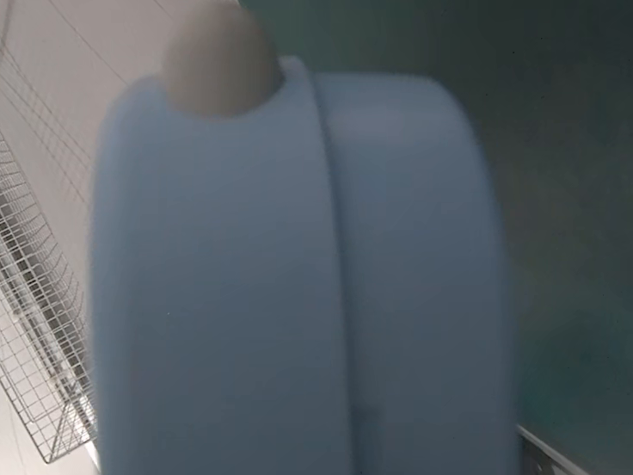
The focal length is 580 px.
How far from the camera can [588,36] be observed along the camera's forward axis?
0.255 m

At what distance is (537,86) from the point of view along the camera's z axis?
0.973ft

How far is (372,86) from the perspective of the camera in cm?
7.1

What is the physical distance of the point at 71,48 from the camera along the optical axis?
0.676 meters

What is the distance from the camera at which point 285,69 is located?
0.226 ft

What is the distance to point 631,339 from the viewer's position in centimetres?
31.9

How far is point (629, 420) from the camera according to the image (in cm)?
35.5

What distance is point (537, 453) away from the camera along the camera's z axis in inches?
19.11
